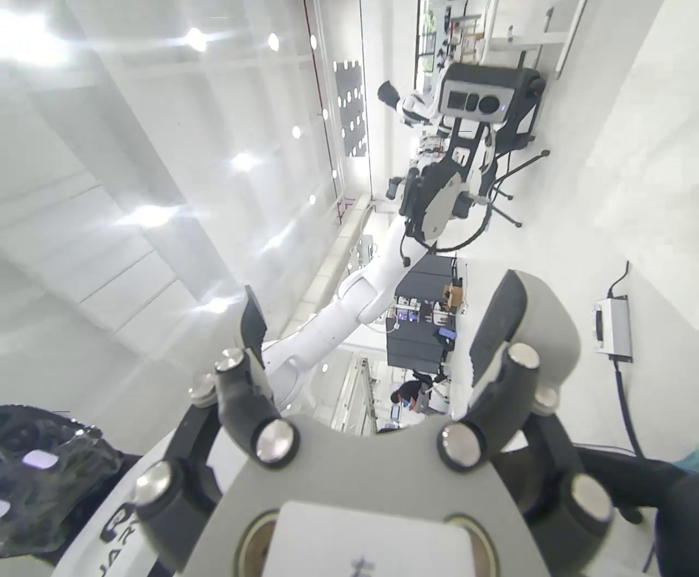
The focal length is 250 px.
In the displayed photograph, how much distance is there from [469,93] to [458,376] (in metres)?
4.464

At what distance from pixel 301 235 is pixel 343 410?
4516 millimetres

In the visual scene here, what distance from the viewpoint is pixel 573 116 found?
65.77 inches

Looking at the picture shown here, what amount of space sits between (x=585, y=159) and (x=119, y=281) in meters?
5.019

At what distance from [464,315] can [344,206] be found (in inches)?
212.64

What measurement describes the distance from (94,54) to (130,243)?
7.312ft

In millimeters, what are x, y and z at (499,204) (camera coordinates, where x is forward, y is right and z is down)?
(3011, 1602, -811)

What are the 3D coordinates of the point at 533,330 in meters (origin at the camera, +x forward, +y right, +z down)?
(0.074, 0.050, 0.019)

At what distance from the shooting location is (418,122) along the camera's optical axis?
254.0 centimetres

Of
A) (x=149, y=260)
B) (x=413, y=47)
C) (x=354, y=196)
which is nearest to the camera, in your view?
(x=149, y=260)

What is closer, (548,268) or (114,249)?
(548,268)

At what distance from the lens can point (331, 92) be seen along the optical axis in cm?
644.3

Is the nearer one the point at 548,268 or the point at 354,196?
the point at 548,268

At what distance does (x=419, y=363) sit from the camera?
518.8 cm

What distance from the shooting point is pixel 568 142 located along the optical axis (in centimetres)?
170.1

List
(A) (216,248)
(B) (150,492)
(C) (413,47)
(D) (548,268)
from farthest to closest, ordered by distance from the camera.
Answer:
(C) (413,47)
(A) (216,248)
(D) (548,268)
(B) (150,492)

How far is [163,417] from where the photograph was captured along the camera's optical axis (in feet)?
12.201

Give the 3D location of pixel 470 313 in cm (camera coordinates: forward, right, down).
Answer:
(374.7, 154.4, 67.0)

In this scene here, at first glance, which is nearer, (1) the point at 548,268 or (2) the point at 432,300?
(1) the point at 548,268

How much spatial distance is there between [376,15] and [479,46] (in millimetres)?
4744

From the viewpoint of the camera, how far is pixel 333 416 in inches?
234.93

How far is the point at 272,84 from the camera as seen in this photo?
16.430 ft

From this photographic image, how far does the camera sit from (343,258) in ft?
22.694
